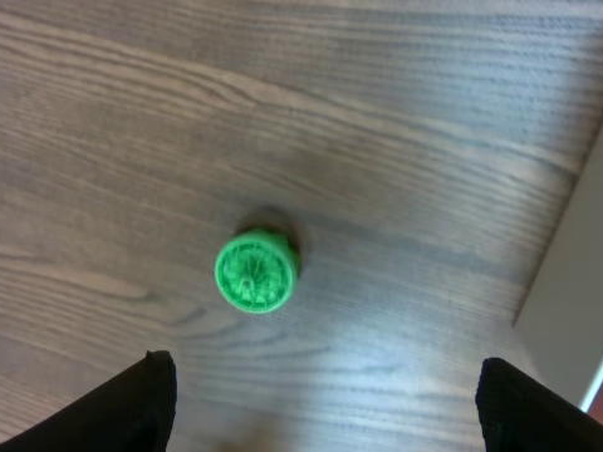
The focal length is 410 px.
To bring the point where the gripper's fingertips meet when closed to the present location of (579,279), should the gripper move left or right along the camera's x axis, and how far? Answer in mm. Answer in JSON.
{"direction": "right", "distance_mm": 132}

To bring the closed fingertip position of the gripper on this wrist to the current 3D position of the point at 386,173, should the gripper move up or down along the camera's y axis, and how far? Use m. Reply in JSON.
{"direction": "up", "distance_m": 0.066}

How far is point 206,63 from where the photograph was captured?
25.1 cm

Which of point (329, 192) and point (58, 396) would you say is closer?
point (329, 192)

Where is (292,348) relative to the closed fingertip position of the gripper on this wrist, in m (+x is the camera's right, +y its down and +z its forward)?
(-0.012, 0.053, 0.196)

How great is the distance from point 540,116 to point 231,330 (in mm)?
242

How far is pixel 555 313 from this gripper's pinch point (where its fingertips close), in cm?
16.9

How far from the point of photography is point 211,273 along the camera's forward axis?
288 mm

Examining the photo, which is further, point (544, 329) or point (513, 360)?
point (513, 360)

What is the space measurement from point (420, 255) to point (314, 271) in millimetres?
69

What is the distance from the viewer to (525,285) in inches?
9.61

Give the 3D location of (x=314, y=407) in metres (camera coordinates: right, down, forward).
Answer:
(0.010, 0.134, 0.300)

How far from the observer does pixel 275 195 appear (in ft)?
0.86

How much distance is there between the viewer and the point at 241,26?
9.50 inches

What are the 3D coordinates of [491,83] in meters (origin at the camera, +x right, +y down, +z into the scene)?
(0.106, -0.079, 0.219)

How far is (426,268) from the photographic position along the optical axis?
0.25m

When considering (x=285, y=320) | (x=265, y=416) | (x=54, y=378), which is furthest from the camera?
(x=54, y=378)

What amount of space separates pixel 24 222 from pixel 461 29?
12.67 inches

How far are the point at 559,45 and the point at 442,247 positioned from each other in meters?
0.13

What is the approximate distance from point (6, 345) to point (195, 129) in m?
0.25

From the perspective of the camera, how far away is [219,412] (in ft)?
1.05

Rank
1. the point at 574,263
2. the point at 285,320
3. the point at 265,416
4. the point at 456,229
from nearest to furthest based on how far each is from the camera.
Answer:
the point at 574,263 → the point at 456,229 → the point at 285,320 → the point at 265,416

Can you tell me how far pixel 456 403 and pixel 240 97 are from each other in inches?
9.82

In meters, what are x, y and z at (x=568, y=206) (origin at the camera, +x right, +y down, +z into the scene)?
(0.156, -0.011, 0.227)

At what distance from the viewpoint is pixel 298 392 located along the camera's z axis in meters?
0.30

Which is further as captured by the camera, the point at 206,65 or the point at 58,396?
the point at 58,396

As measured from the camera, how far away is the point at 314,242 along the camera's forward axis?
0.874ft
